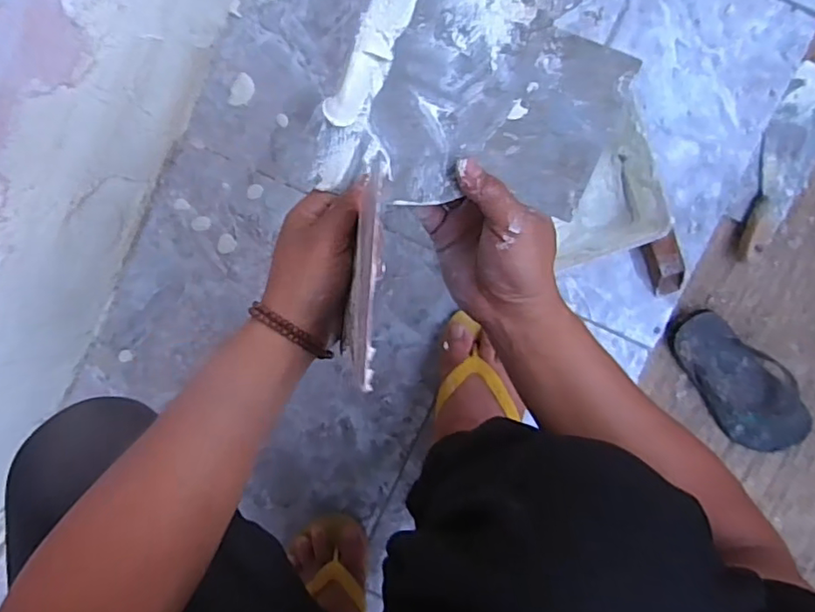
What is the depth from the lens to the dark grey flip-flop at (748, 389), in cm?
69.4
